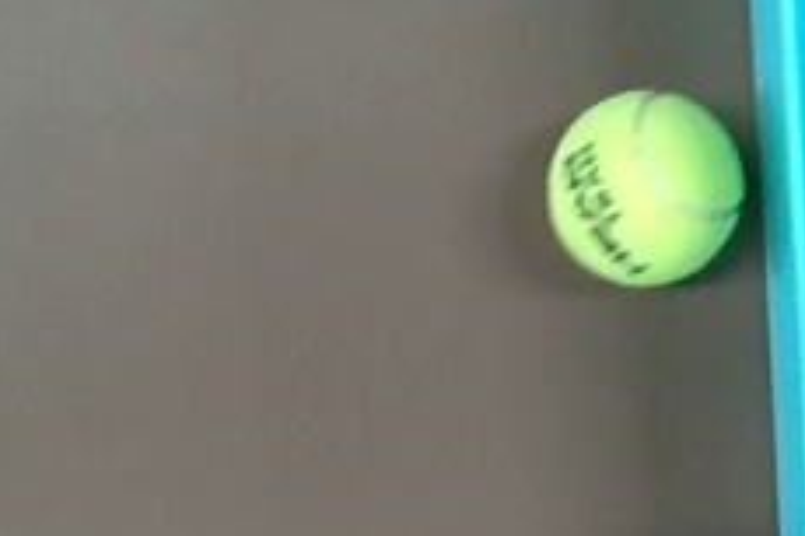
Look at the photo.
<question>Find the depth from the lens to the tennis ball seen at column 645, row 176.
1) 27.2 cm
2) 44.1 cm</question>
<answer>2</answer>
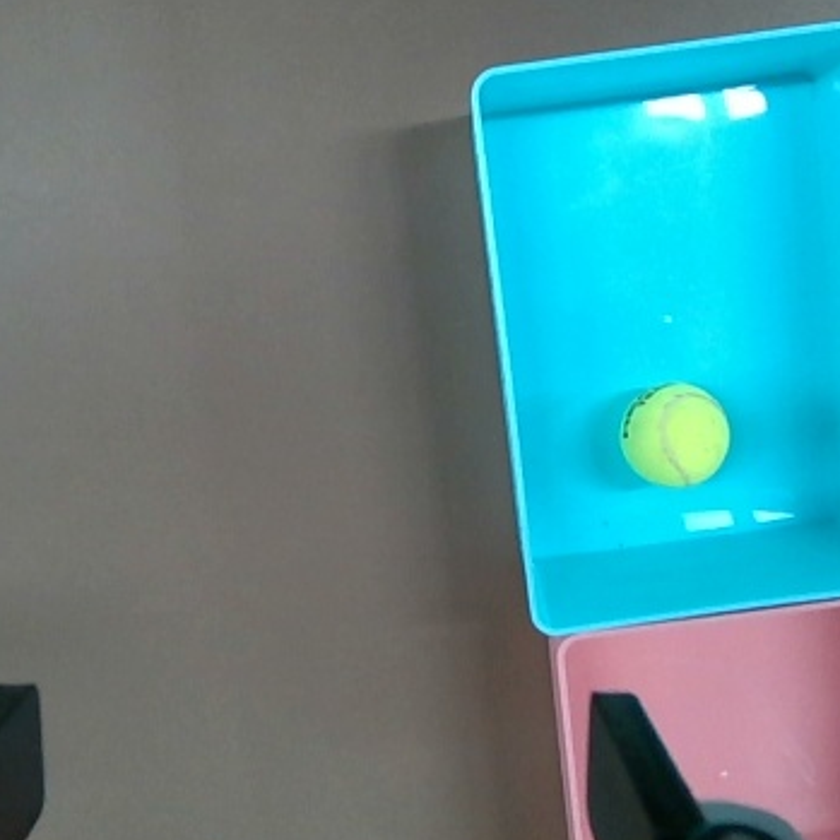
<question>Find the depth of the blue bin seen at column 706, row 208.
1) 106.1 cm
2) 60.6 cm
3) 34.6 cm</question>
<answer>2</answer>
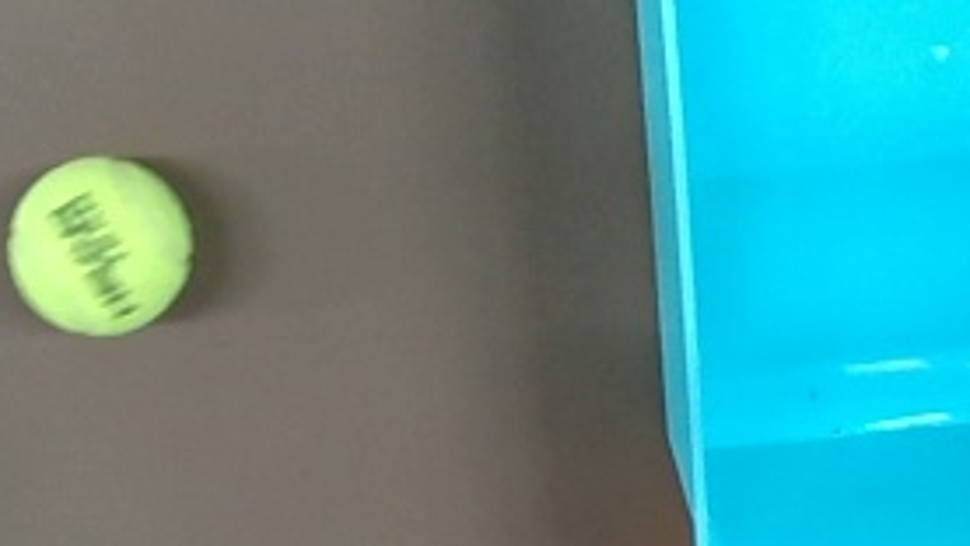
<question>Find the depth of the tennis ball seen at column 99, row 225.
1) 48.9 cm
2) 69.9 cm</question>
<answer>1</answer>
